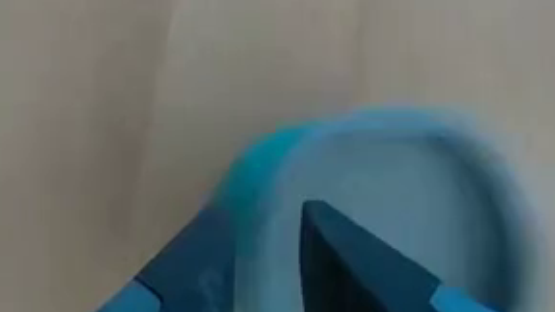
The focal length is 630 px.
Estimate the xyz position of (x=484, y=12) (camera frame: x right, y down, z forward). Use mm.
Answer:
(55, -39, 172)

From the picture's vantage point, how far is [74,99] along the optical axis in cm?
13.3

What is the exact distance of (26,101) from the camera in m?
0.13

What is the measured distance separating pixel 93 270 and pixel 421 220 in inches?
3.22

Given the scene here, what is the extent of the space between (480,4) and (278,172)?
0.07m

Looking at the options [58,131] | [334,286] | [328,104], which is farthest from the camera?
[328,104]

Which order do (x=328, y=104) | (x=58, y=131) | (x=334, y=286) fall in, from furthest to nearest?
1. (x=328, y=104)
2. (x=58, y=131)
3. (x=334, y=286)

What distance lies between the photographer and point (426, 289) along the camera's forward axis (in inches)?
2.94

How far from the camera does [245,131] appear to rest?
0.15 metres

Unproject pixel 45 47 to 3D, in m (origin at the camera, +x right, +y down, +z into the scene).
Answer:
(-0.051, -0.024, 0.131)

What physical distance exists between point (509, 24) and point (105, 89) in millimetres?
111

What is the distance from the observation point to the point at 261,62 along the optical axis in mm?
149

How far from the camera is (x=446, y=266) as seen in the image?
16.6 centimetres

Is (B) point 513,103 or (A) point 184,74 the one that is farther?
(B) point 513,103

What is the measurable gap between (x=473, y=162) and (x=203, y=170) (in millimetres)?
72

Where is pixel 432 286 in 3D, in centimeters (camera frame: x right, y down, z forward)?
(1.8, 1.5, 7.5)

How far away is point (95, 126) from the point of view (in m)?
0.14

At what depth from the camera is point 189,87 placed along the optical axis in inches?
5.61

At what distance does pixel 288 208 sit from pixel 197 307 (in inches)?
3.31

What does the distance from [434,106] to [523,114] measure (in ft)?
0.09

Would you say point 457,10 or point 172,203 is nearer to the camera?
point 172,203

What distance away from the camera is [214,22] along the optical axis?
0.475ft

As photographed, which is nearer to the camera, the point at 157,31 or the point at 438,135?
the point at 157,31
